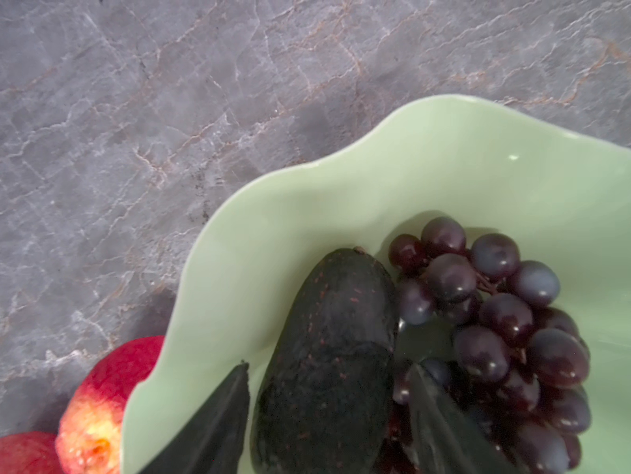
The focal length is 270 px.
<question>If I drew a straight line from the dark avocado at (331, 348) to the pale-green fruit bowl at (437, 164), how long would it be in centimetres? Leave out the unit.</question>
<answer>7.0</answer>
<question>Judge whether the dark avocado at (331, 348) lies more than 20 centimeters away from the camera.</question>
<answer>no</answer>
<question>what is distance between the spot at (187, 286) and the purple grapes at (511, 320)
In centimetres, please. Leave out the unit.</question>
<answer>11.4</answer>
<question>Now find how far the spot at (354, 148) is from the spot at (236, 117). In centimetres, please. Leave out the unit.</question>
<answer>9.0</answer>
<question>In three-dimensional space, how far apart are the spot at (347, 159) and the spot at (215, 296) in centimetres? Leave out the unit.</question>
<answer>5.7</answer>
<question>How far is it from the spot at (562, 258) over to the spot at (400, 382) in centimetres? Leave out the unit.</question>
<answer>8.5</answer>
